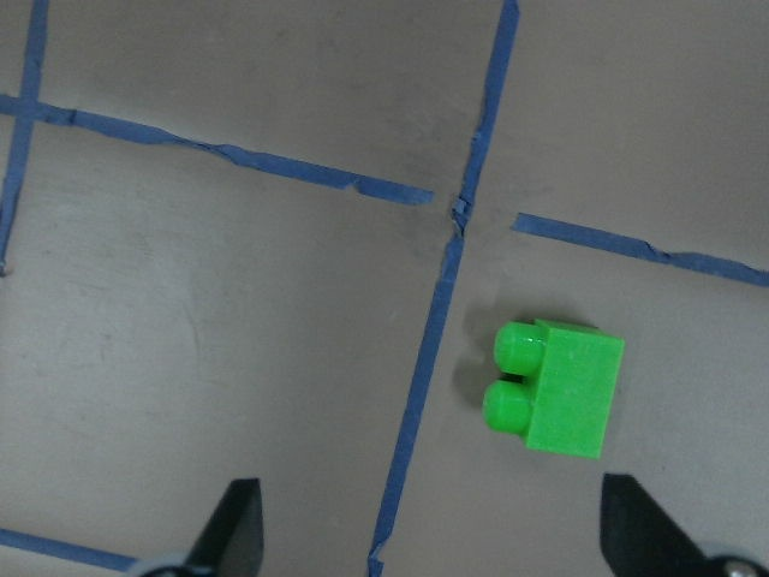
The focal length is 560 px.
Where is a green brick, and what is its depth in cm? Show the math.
Position in the image: (567, 363)
Edges: (538, 448), (563, 323)
Size in the image = √((563 - 538)² + (448 - 323)²) = 127 px
True size ≈ 6.4 cm
Depth = focal length × true size / size in the image = 560 × 6.4 / 127 = 28.2 cm
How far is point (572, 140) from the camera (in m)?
0.297
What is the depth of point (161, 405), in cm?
31.2
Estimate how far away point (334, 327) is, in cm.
30.7
